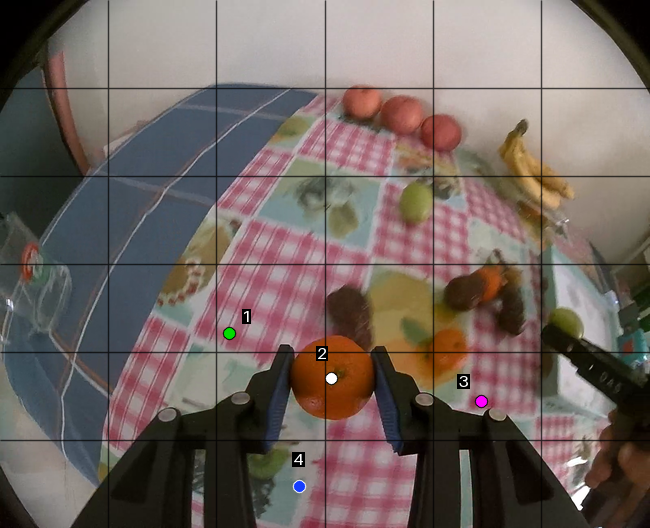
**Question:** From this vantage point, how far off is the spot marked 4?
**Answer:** 0.133 m

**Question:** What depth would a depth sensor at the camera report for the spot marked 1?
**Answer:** 0.179 m

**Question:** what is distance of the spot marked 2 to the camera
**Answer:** 0.092 m

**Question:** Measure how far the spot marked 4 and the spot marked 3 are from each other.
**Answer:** 0.175 m

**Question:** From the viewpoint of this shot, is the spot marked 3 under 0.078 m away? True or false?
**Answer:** false

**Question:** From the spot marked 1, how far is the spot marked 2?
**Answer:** 0.117 m

